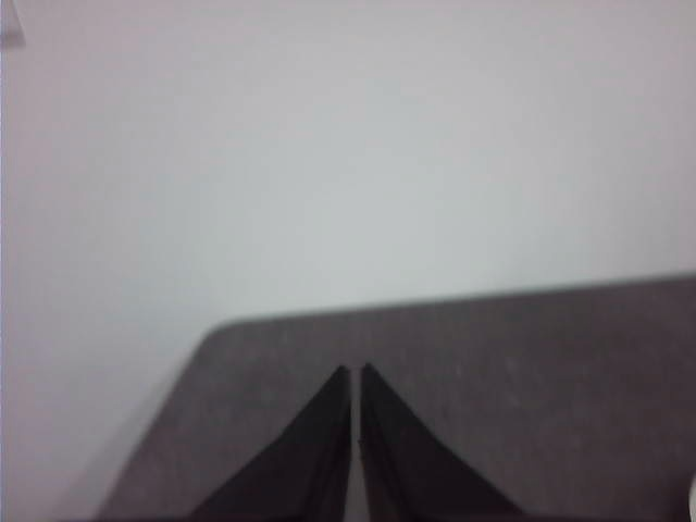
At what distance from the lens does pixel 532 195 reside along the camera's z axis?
727mm

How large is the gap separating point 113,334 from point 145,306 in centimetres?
7.5

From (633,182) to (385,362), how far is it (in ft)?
1.469

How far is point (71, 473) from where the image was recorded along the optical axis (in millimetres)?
890

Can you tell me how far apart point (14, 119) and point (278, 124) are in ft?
1.161

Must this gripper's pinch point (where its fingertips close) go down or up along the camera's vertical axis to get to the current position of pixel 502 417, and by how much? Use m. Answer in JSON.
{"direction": "down", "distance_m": 0.137}

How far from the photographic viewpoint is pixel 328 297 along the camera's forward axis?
784 millimetres

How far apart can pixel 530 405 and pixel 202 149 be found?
1.745 feet

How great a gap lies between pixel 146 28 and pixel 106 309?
0.417m

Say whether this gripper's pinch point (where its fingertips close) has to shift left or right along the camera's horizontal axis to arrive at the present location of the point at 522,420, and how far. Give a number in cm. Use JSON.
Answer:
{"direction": "right", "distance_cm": 17.4}

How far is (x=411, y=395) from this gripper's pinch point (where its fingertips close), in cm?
48.2

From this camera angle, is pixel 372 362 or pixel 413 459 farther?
pixel 372 362

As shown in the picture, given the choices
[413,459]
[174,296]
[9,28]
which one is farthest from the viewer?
[174,296]

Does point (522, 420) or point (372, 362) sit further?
point (372, 362)

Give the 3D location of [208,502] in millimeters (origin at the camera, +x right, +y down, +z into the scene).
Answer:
(-21, 34, 71)

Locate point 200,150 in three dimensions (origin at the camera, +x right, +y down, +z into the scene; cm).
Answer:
(-21.7, -15.5, 69.0)

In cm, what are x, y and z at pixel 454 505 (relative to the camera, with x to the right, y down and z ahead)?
(1.3, 3.3, 6.8)

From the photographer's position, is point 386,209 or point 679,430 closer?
point 679,430

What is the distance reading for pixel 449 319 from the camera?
0.738m

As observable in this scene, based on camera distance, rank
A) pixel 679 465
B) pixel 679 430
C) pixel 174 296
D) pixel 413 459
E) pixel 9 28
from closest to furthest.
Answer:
pixel 413 459 < pixel 679 465 < pixel 679 430 < pixel 9 28 < pixel 174 296

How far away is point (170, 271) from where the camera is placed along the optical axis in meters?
0.757

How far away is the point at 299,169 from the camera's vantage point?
2.307ft

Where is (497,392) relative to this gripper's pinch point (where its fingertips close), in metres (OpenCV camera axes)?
(0.162, 0.121, 0.447)

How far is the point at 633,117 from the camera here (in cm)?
68.8

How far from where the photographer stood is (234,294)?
0.776 meters

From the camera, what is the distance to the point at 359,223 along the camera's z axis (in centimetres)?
73.7

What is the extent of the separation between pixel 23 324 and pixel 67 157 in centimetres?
28.9
